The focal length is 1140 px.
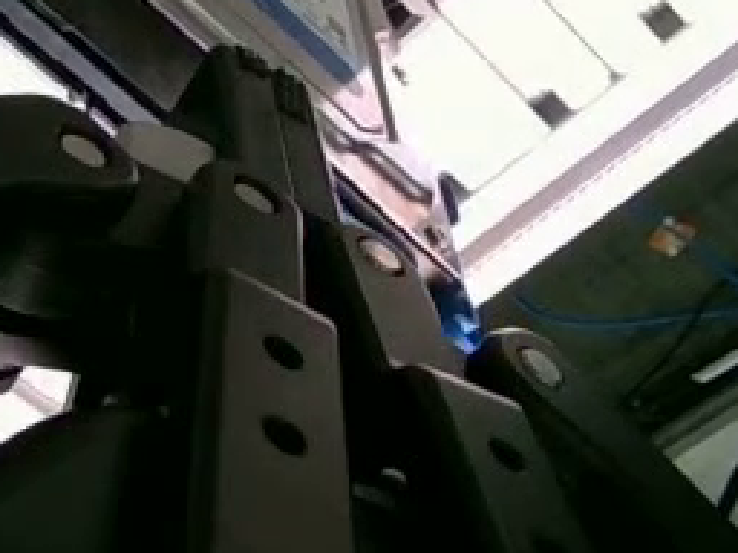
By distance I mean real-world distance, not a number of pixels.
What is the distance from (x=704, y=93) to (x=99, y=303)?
284mm

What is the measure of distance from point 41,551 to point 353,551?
21mm

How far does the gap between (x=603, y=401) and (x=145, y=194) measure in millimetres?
52

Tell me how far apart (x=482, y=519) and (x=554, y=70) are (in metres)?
0.276

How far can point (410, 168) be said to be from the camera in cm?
20.5

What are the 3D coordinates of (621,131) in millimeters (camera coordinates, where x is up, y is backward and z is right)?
(45, -365, 75)

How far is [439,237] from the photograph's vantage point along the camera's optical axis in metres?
0.197

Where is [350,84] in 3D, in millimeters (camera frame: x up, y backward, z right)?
(35, -207, -4)

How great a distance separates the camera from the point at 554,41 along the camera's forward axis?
1.128 ft

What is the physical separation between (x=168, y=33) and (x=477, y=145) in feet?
0.678

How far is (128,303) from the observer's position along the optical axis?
4.44 inches

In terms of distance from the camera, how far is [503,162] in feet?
1.203

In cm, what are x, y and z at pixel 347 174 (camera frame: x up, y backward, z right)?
(1.6, -18.2, -0.4)

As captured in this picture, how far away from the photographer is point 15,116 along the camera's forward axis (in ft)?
0.360

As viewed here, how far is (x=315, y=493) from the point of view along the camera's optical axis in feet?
0.273

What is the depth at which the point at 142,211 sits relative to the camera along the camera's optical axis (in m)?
0.117

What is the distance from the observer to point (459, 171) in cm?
36.6

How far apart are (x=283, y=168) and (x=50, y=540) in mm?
69

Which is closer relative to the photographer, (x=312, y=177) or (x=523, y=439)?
(x=523, y=439)
